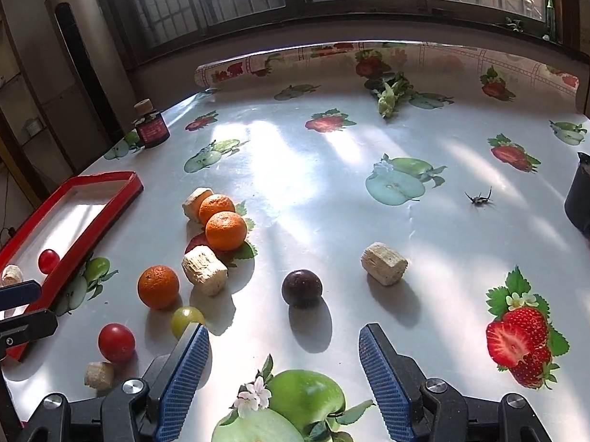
The dark purple plum at [302, 288] — depth?
~19.4 cm.

gripper aperture needed for the dark purple plum at [302, 288]?
~2.7 cm.

